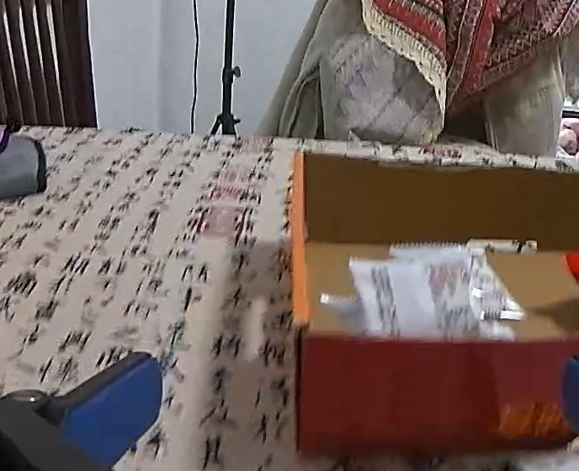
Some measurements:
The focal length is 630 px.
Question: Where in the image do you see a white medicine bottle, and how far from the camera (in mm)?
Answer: I don't see a white medicine bottle.

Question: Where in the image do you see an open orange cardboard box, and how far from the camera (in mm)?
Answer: (537, 392), 252 mm

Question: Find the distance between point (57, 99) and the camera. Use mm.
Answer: 1058 mm

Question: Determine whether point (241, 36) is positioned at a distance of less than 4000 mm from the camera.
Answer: yep

